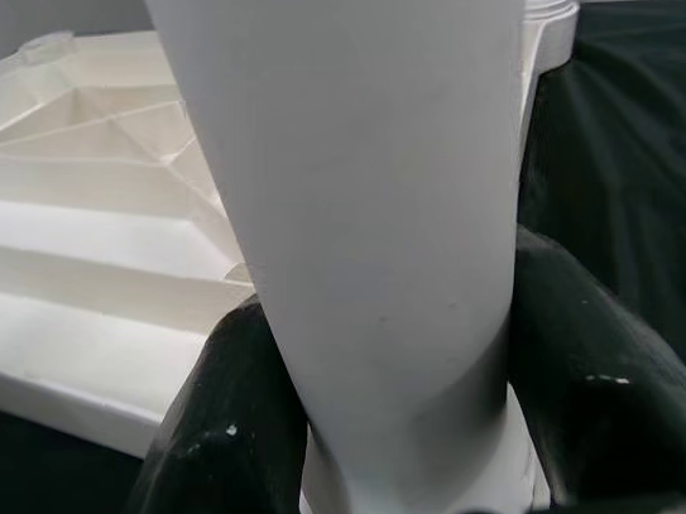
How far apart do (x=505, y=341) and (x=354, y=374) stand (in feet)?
0.07

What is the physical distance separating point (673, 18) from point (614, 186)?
18.9cm

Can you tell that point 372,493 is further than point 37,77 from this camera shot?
No

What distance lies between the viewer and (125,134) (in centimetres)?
26.9

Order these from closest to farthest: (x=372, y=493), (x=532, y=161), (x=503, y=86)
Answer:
(x=503, y=86) → (x=372, y=493) → (x=532, y=161)

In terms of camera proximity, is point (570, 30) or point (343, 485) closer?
point (343, 485)

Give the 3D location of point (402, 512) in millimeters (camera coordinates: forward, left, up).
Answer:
(81, -9, -40)

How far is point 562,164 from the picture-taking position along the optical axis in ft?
0.91

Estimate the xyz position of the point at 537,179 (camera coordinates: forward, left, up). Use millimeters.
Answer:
(260, -100, 40)

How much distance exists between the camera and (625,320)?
0.06 meters

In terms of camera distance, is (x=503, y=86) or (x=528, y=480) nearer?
(x=503, y=86)

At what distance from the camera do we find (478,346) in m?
0.07

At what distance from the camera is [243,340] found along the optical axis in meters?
0.07

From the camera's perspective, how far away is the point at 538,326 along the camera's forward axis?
0.06m

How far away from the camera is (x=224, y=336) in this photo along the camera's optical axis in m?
0.07

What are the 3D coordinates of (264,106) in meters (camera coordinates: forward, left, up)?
(0.052, 0.008, 0.015)

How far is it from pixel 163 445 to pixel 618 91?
15.47 inches

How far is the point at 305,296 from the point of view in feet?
0.20

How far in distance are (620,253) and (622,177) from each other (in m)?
0.08

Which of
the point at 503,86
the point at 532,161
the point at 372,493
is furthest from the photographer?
the point at 532,161

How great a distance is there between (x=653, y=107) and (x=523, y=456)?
1.092 ft

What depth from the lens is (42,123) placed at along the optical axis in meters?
0.29
